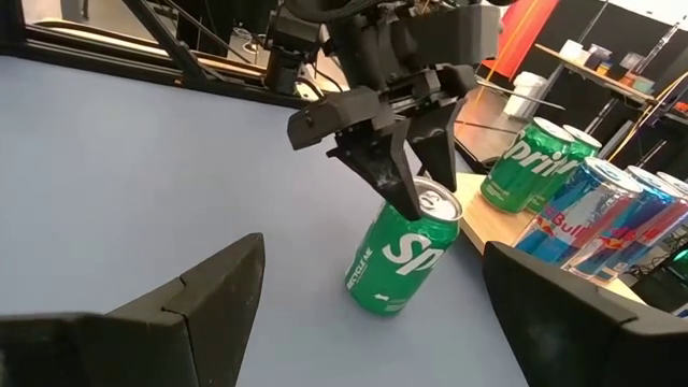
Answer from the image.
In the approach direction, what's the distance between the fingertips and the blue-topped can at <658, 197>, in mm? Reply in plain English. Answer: The approach-axis offset between the TCP and the blue-topped can at <658, 197> is 218 millimeters.
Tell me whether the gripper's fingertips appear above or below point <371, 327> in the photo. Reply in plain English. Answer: In the photo, the gripper's fingertips are above point <371, 327>.
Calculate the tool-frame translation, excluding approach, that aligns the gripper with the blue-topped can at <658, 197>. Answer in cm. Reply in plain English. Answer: To center the blue-topped can at <658, 197> on the tool axis, the gripper moves 28.9 centimeters right and 6.4 centimeters down.
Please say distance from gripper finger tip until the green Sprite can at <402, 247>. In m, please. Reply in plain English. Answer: The separation between the fingertips and the green Sprite can at <402, 247> measures 0.163 meters.
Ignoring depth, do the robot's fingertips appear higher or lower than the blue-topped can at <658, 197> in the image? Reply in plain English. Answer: The robot's fingertips are lower in the image.
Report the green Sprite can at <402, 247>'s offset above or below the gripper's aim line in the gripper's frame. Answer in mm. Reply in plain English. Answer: For the arm to point straight at the green Sprite can at <402, 247>, its up/down shift in the end effector's frame is 76 millimeters down.
